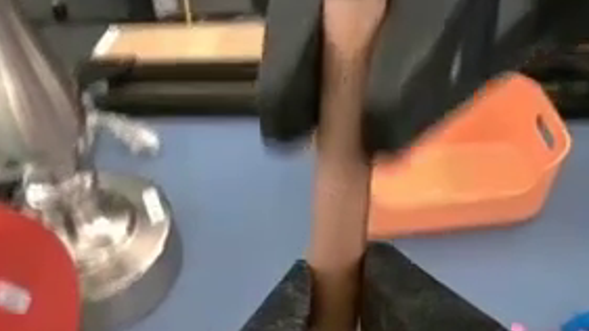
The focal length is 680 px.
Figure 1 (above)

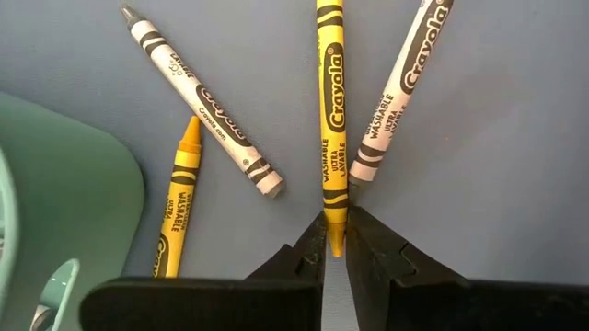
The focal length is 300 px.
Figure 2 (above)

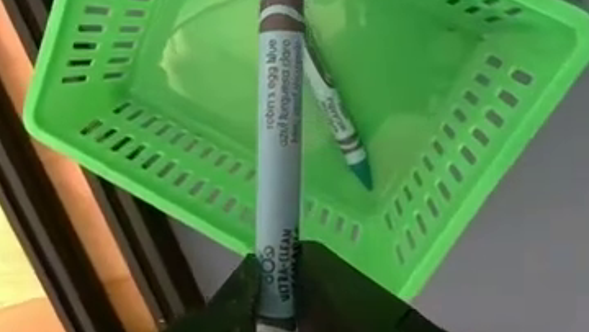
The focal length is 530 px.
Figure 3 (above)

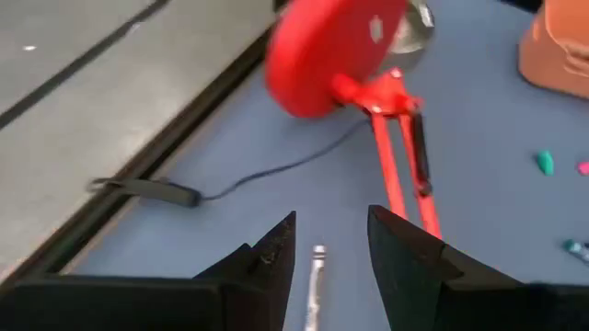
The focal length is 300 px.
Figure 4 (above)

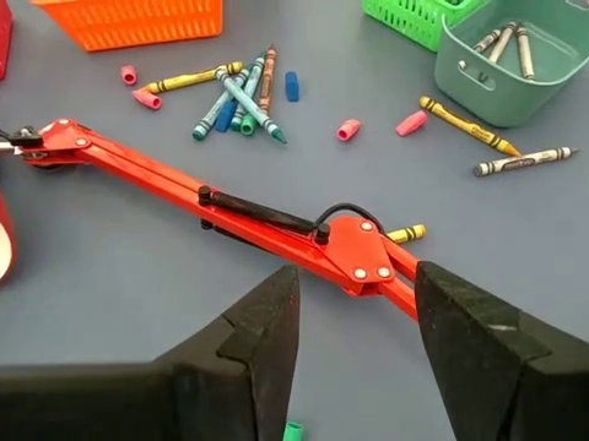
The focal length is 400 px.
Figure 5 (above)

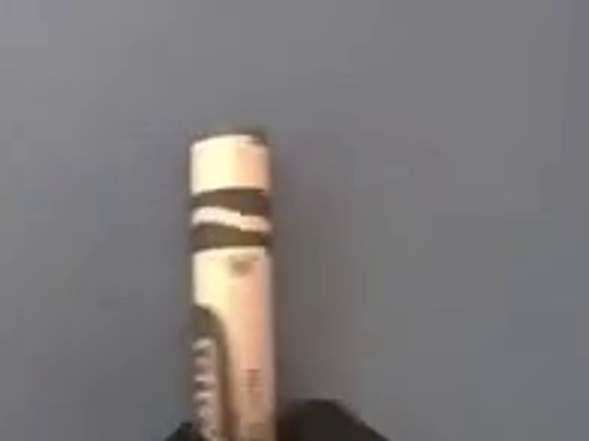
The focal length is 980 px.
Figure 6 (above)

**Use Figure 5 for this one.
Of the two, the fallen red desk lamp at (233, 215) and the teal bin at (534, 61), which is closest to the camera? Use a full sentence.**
Depth-wise, of the fallen red desk lamp at (233, 215) and the teal bin at (534, 61), the nearer is the fallen red desk lamp.

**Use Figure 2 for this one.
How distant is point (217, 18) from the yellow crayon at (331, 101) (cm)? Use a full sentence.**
The straight-line distance between the yellow crayon at (331, 101) and point (217, 18) is 5.4 cm.

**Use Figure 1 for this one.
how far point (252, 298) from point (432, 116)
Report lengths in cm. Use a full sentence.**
The real-world distance between point (252, 298) and point (432, 116) is approximately 35.5 cm.

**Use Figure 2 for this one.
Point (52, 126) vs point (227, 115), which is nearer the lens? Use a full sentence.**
When point (52, 126) and point (227, 115) are compared by distance to the camera, the closer is point (52, 126).

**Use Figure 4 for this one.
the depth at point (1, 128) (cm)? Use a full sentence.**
By my estimate, point (1, 128) is 124.2 cm from the camera.

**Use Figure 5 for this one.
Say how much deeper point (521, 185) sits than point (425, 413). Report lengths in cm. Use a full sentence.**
Along the optical axis, point (521, 185) is offset behind point (425, 413) by 6.9 cm.

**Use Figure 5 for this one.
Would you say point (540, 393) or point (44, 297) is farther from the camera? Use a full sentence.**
Of point (540, 393) and point (44, 297), the more remote from the camera is point (44, 297).

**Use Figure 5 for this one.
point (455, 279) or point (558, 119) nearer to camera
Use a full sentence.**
Looking at point (455, 279) and point (558, 119), the camera sits closer to point (455, 279).

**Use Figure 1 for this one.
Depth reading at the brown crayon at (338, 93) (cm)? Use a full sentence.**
The camera sees the brown crayon at (338, 93) at a depth of 9.0 cm.

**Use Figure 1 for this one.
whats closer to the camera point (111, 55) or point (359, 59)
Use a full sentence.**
Of point (111, 55) and point (359, 59), the one in front from the camera's view is point (359, 59).

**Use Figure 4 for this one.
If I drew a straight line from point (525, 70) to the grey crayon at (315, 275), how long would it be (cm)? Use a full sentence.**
As the crow flies, point (525, 70) to the grey crayon at (315, 275) is 34.5 cm.

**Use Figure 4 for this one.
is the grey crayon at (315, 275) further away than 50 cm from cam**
Nope

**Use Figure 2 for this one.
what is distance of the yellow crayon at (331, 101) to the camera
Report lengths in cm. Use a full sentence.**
The camera sees the yellow crayon at (331, 101) at a depth of 9.7 cm.

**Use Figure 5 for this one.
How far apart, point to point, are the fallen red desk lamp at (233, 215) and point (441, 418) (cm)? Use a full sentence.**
The Euclidean distance from the fallen red desk lamp at (233, 215) to point (441, 418) measures 17.0 cm.

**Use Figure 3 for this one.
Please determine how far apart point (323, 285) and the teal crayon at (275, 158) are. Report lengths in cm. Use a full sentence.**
The estimated distance from the teal crayon at (275, 158) to point (323, 285) is 2.9 cm.

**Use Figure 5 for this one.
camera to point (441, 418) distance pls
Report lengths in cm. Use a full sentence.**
From the lens, point (441, 418) is about 22.2 cm away.

